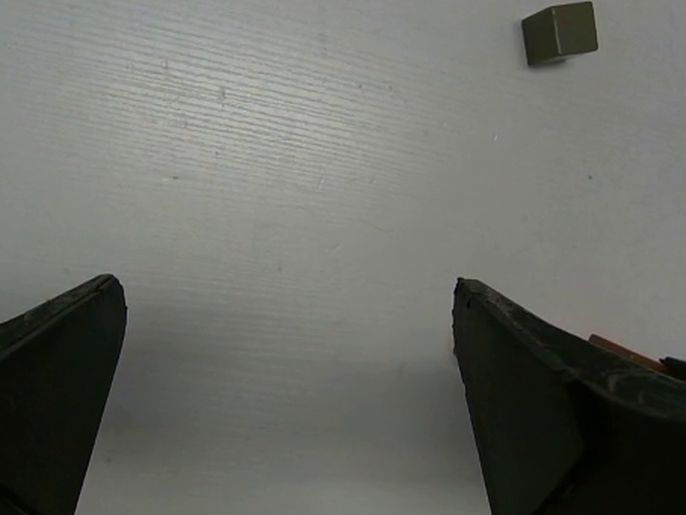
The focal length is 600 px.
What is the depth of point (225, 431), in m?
0.33
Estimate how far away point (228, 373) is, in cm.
33.1
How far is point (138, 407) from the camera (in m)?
0.32
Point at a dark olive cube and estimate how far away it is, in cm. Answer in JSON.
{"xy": [562, 30], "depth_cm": 33.9}
